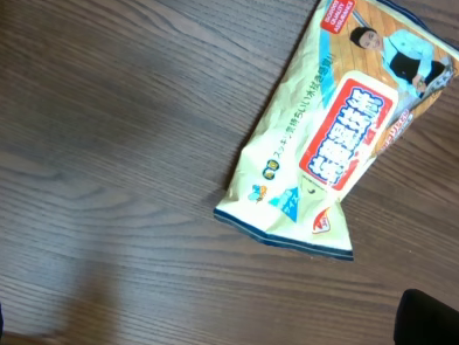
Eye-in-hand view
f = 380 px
(1) Calculate the tool-frame translation, excluding approach, that aligns the gripper with the glossy plastic liner pack at pixel (371, 69). (in centimeters) Round it.
Solution: 14 cm right, 2 cm up
(2) Along the gripper's pointing direction, how far is the fingertip plane from the glossy plastic liner pack at pixel (371, 69)? (in centimeters) Round it.
Solution: Approx. 24 cm
